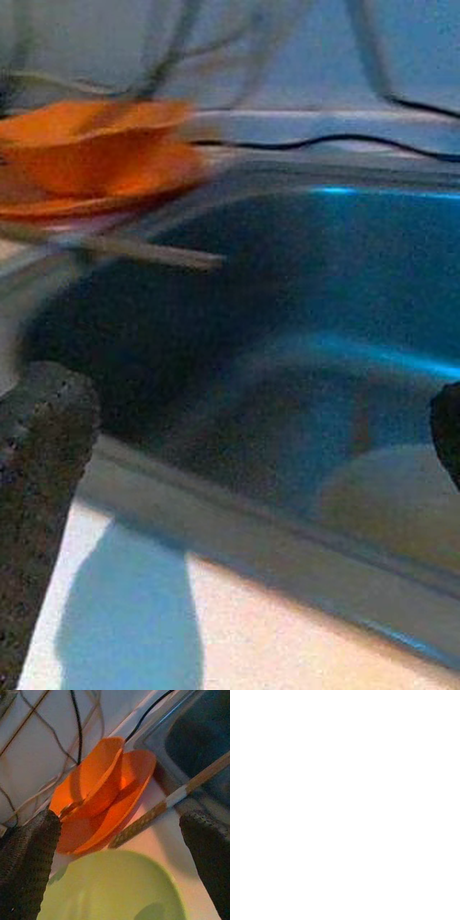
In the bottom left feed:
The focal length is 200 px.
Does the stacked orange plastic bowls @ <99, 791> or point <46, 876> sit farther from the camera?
stacked orange plastic bowls @ <99, 791>
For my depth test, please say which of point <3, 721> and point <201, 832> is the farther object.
point <3, 721>
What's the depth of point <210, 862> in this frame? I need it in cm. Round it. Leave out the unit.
8
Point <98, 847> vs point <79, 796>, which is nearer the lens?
point <98, 847>
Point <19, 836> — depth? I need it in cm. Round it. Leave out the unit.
7
